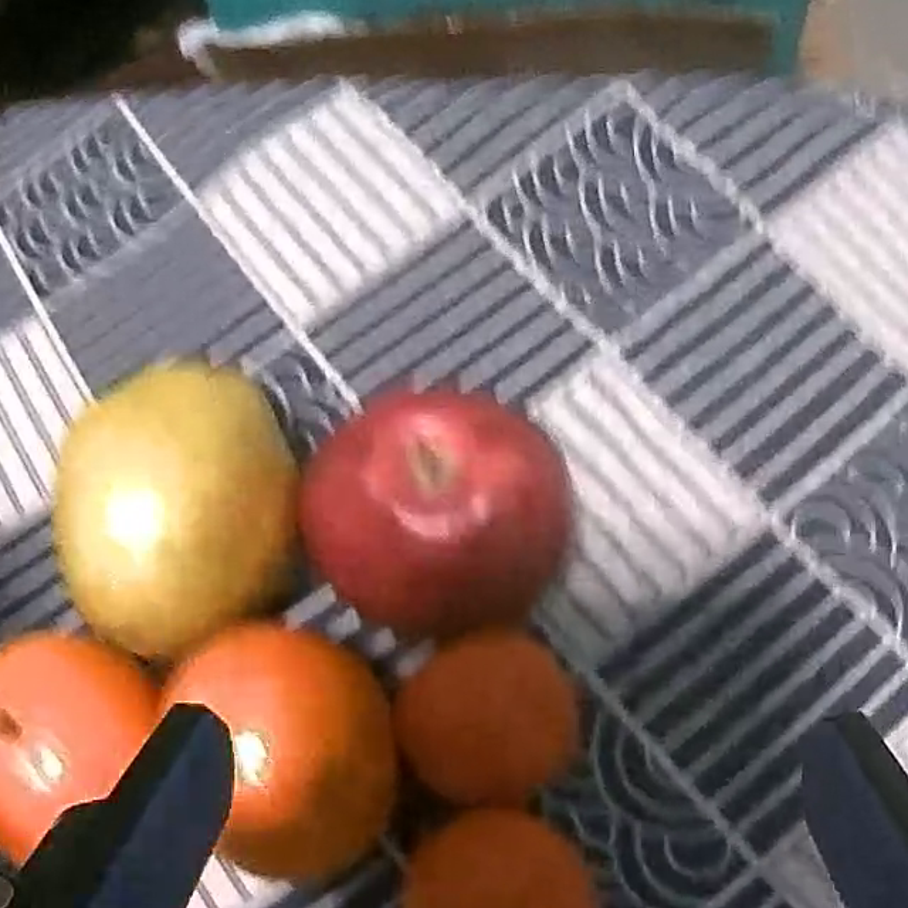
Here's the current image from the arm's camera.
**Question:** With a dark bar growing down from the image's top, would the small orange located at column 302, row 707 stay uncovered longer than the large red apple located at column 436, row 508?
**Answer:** yes

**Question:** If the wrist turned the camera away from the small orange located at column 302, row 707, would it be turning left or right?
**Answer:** right

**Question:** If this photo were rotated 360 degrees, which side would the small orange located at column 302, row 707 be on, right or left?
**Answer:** left

